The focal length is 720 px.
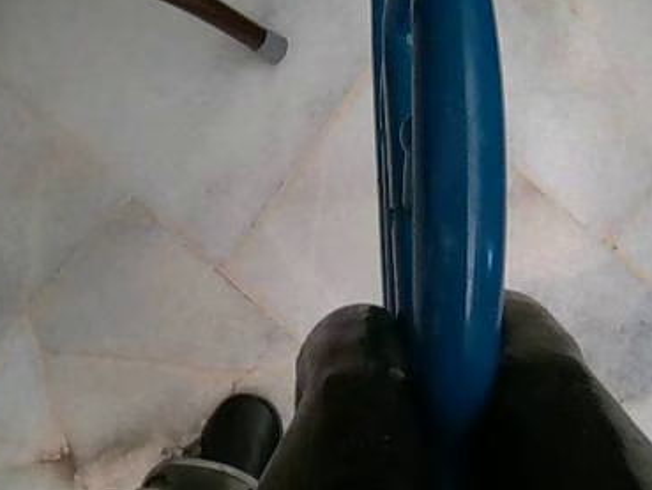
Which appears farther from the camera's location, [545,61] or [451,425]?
[545,61]

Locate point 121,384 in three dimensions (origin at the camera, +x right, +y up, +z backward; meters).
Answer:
(-0.183, -0.125, -0.627)

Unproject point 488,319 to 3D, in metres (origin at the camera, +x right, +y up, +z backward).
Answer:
(0.015, -0.007, -0.067)

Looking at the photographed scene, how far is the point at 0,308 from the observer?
0.629m

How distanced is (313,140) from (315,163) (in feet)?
0.069

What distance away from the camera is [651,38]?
68.4 centimetres

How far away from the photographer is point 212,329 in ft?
2.084

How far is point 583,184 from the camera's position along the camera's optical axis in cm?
66.7

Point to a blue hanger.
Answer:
(456,131)

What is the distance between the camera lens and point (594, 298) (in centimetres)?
65.8

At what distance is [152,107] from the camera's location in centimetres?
65.2

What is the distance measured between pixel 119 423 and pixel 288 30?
386mm

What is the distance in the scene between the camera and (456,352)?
67mm

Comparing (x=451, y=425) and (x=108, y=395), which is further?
(x=108, y=395)

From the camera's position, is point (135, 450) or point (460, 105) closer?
point (460, 105)

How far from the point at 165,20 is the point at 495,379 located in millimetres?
649

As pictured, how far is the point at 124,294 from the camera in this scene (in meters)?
0.635

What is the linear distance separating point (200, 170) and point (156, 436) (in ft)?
0.790
